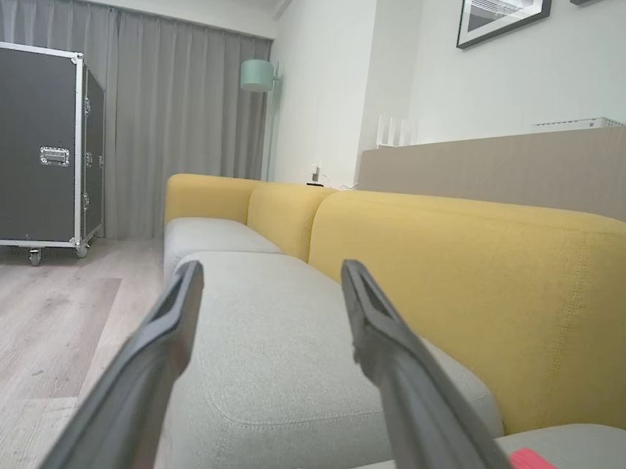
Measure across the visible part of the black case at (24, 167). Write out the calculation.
Actual span: about 116.8 cm
Edge pixels: (24, 46), (24, 246)
Apparent span = 246 - 46 = 200 px
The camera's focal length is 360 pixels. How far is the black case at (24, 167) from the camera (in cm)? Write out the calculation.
Distance = focal length * actual span / apparent span = 360 * 116.8 / 200 = 210.2 cm
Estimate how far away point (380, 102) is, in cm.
183.3
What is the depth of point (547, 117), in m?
1.19
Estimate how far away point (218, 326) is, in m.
0.78
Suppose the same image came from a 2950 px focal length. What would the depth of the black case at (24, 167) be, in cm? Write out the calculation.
Distance = focal length * actual span / apparent span = 2950 * 116.8 / 200 = 1722.8 cm
